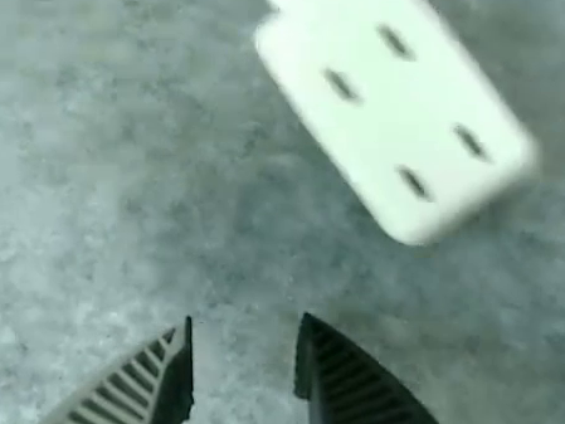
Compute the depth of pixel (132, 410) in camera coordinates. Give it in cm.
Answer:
9.3 cm from the camera.
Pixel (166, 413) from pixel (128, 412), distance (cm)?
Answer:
roughly 0.9 cm
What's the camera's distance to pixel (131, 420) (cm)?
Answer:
9.1 cm from the camera.
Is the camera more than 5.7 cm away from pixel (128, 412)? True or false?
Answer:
true
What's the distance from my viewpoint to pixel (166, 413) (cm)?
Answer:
Close to 10.0 cm.
